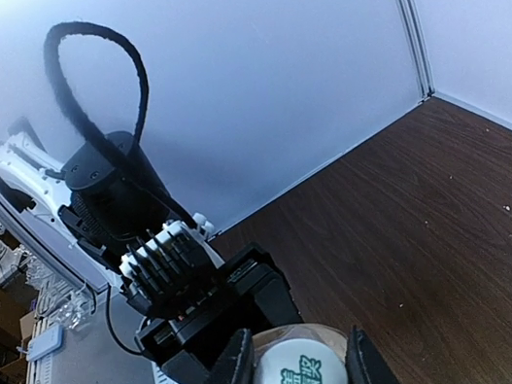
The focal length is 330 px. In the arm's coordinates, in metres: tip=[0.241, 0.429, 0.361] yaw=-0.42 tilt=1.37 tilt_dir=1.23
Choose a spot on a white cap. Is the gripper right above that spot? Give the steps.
White cap: pixel (299, 371)
Spot straight below the gripper: (299, 347)
Error right in the image ≈ 0.004 m
Error up in the image ≈ -0.012 m
Image right, in the arm's axes = (cos(yaw), sin(yaw)) = (cos(-0.42), sin(-0.42)) = (0.913, -0.408)
Image up, in the arm's axes = (-sin(yaw), cos(yaw)) = (0.408, 0.913)
Move = error right × image right + error up × image up = 0.004 × (0.913, -0.408) + (-0.012) × (0.408, 0.913) = (-0.001, -0.013) m
Target = tip + move = (0.241, 0.429) + (-0.001, -0.013) = (0.240, 0.416) m
Length of the move = √((-0.001)² + (-0.013)²) = 0.013 m
Lined up (within 0.02 m)? 0.013 < 0.02, so yes
